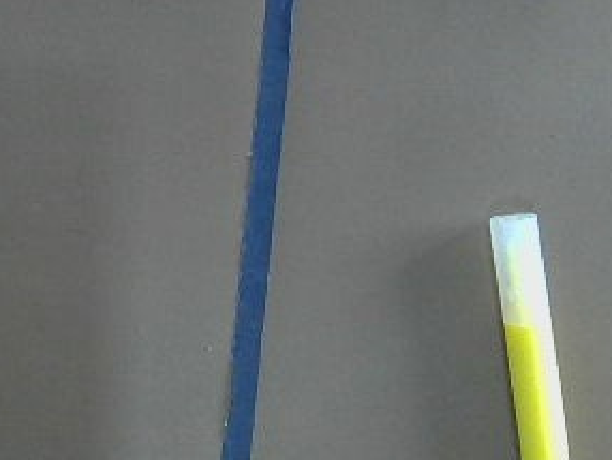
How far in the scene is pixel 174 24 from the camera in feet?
1.087

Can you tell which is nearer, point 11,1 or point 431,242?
point 11,1

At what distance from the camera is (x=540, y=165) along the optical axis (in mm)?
347

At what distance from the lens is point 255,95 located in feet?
1.106

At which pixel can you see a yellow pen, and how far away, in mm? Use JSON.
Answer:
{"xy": [540, 435], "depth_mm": 356}

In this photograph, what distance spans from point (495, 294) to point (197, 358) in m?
0.104

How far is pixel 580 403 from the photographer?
0.360 meters

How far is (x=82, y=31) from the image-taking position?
329 mm

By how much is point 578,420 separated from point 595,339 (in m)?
0.029

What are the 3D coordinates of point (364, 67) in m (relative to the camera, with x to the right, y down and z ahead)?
(0.020, -0.055, 0.338)

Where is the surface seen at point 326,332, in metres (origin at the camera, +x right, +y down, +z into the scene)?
(0.007, 0.035, 0.351)

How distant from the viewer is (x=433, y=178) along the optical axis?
34.6cm

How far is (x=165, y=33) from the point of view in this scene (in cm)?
33.2

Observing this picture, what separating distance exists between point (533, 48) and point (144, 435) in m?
0.189

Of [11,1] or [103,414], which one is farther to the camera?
[103,414]

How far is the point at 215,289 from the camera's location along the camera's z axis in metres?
0.346

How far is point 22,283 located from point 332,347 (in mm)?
110
